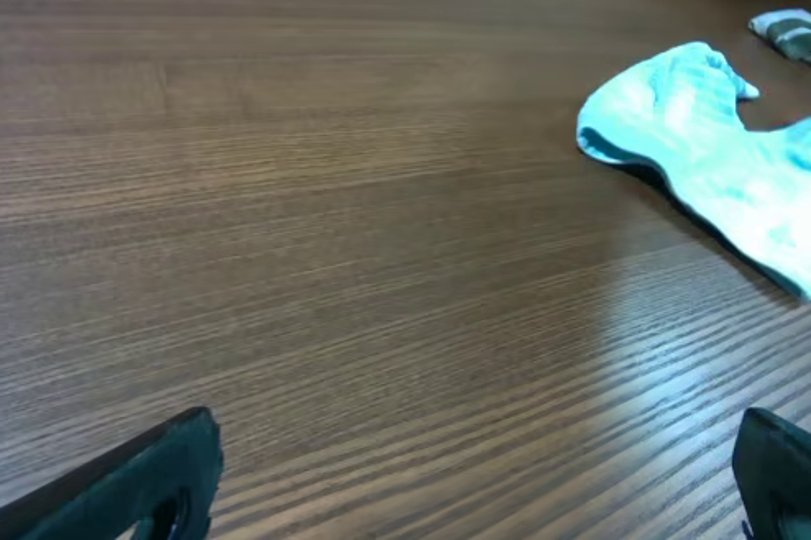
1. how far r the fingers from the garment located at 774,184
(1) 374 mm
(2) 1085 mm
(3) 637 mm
(1)
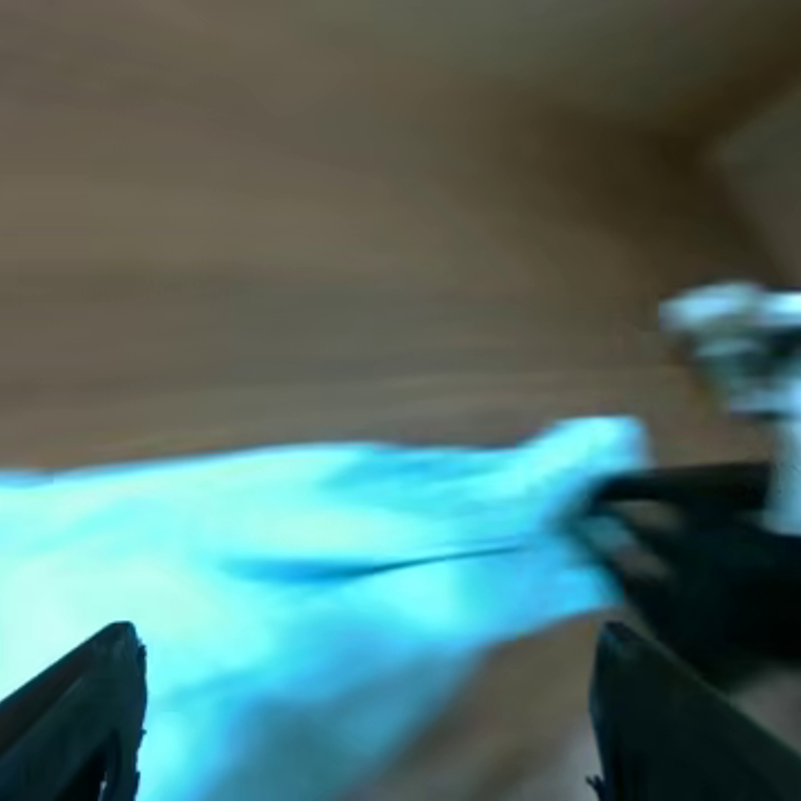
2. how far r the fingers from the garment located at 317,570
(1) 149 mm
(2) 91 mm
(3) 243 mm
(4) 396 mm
(1)
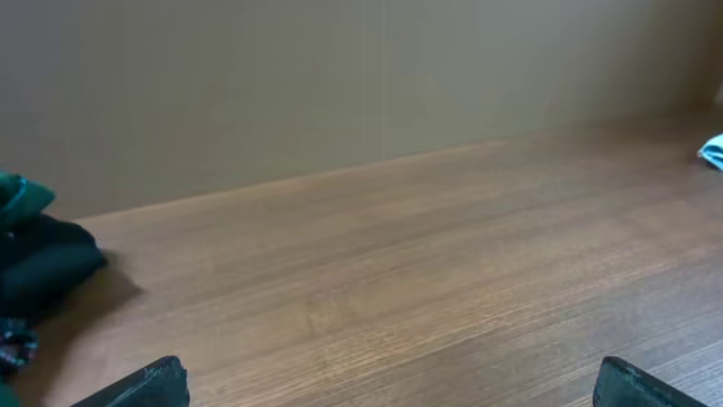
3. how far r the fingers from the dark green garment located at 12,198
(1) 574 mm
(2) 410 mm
(2)
